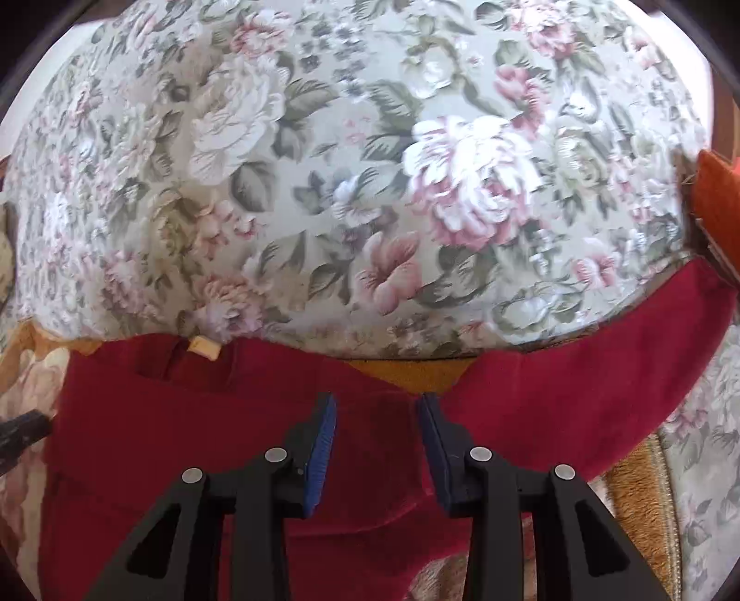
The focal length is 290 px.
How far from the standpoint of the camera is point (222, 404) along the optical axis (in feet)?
0.692

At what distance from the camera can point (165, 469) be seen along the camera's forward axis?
0.153 m

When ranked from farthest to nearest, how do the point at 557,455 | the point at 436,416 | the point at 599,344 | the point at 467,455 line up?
the point at 599,344 → the point at 557,455 → the point at 436,416 → the point at 467,455

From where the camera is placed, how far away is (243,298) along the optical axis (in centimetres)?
24.1

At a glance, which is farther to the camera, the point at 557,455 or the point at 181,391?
the point at 181,391

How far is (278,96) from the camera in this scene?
180 millimetres

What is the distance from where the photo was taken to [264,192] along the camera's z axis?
0.208 meters

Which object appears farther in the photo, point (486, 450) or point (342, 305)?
point (342, 305)

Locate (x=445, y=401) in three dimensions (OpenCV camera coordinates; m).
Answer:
(0.048, 0.049, 0.181)

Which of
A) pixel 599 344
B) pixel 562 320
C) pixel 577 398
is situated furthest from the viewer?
pixel 562 320

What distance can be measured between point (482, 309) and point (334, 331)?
0.436 feet

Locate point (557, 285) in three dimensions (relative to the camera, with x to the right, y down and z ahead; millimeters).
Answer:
(165, -39, 215)

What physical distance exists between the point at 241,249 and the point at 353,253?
0.324 feet

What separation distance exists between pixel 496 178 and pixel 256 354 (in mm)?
265

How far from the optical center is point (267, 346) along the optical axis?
0.260 metres

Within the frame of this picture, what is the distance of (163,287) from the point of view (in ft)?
0.772

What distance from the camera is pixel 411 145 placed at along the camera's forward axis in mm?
195

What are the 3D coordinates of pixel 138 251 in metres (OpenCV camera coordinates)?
(-0.250, -0.082, 0.219)

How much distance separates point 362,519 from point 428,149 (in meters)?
0.265

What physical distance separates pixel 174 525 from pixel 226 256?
22.5cm

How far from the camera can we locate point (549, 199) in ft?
0.639

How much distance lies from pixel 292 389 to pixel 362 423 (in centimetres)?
7.8
